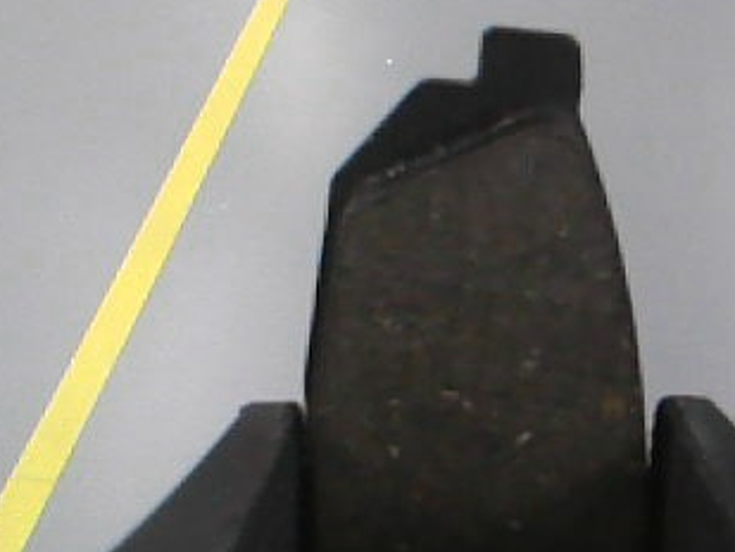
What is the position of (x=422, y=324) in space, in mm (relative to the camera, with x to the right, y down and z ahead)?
(6, 5, 127)

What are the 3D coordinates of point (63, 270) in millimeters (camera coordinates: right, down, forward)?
(-415, -10, 1671)

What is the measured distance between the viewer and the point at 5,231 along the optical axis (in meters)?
1.73

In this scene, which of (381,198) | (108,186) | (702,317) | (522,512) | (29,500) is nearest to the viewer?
(522,512)

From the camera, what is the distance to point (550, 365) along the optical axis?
4.86 inches

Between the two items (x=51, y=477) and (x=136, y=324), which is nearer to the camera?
(x=51, y=477)

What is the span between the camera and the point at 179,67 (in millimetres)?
2010

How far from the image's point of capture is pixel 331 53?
2019 millimetres

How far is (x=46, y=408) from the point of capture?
1.50 m

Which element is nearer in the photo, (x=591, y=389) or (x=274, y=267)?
(x=591, y=389)

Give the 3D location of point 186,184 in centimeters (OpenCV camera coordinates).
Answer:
(-26.8, -13.7, 178.5)

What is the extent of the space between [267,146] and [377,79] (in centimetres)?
23.9

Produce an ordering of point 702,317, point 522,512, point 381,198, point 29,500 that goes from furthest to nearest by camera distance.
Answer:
point 702,317
point 29,500
point 381,198
point 522,512

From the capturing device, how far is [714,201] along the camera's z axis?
1705 mm

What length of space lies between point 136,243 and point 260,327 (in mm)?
251

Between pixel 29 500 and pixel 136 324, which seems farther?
pixel 136 324

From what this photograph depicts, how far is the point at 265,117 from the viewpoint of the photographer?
189.6cm

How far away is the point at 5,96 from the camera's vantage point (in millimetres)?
1978

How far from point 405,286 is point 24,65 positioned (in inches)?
79.76

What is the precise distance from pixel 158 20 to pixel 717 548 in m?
2.12

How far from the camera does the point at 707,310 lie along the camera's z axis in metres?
1.55

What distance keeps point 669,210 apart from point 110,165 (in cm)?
84.6
